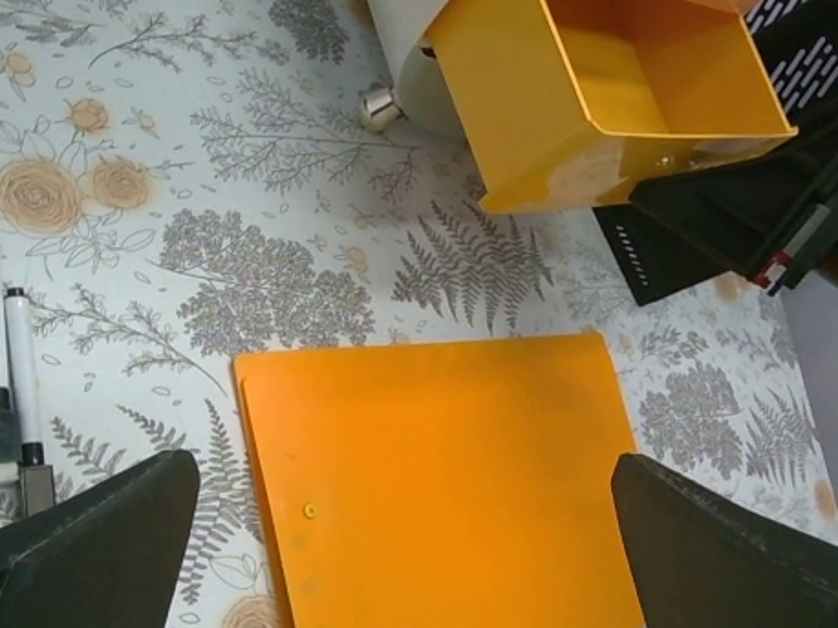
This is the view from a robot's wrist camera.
<question>Side offset from my fingertips to the orange folder at [434, 478]?</question>
<answer>Right 1.5 cm.</answer>
<question>How far forward must the end effector still travel before its fingertips draw even with the orange folder at [434, 478]?</question>
<answer>14.8 cm.</answer>
